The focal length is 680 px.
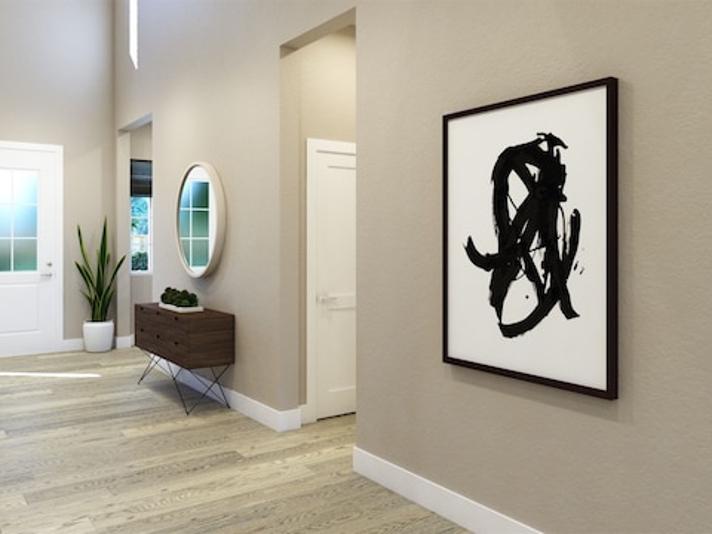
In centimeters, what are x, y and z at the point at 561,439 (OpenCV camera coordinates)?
(71, 60, 231)

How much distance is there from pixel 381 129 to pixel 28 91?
16.1 ft

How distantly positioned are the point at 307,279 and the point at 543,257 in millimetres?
2094

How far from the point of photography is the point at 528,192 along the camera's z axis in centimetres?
238

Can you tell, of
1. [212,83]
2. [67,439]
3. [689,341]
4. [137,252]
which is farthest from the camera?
[137,252]

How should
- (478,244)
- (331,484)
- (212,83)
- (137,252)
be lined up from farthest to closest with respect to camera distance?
(137,252) > (212,83) > (331,484) > (478,244)

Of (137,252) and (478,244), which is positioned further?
(137,252)

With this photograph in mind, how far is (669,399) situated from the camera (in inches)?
78.0

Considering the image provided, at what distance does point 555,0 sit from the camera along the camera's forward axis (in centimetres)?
231

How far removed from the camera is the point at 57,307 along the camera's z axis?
22.6 feet

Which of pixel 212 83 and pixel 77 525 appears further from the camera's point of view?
pixel 212 83

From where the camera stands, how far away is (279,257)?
4045 millimetres

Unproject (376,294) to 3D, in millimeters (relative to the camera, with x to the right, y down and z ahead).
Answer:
(96, 130, 3211)

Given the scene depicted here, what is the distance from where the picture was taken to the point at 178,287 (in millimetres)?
5460

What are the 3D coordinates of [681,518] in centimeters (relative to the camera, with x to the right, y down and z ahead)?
(96, 74, 196)

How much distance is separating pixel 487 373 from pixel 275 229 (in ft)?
6.28

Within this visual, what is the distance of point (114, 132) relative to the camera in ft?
23.3

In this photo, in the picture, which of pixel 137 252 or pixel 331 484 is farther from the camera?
pixel 137 252

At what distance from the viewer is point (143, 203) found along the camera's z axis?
740 centimetres

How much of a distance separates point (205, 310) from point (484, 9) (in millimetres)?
2998

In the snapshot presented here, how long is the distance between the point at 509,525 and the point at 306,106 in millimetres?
2715

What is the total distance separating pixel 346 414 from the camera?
4.45 meters

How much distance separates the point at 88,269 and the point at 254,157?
3.43m
